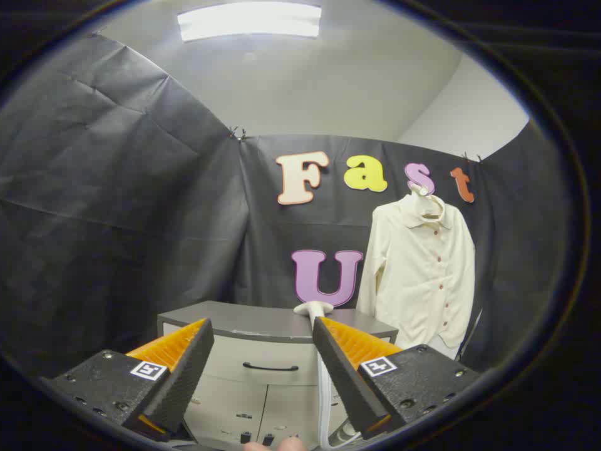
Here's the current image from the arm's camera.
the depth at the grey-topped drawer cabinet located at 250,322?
Roughly 397 millimeters
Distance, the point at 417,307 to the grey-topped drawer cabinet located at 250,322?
Roughly 458 millimeters
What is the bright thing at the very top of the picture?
It is a rectangular ceiling light that is switched on.
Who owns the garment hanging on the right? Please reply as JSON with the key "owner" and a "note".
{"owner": null, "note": "The photo doesn't show who it belongs to, so I can't tell."}
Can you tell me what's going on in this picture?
A two-jawed gripper reaches toward a grey-topped cabinet in a space lined with black sheeting, where colourful letters and a cream buttoned shirt hang on the back wall.
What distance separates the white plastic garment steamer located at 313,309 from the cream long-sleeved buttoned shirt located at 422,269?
Roughly 349 millimeters
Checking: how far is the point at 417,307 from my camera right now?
Roughly 476 millimeters
